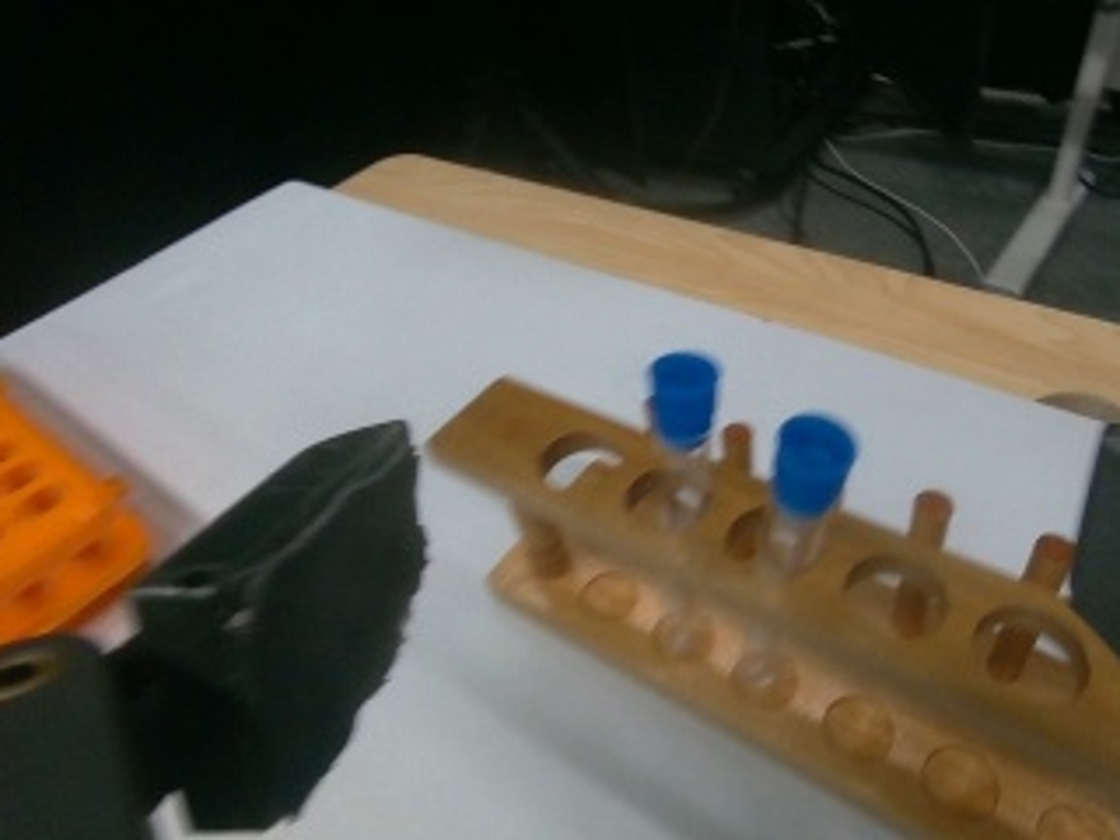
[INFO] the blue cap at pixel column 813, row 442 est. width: 1.4 cm
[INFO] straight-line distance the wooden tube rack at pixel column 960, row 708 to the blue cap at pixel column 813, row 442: 6.4 cm
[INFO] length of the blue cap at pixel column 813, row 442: 2.1 cm
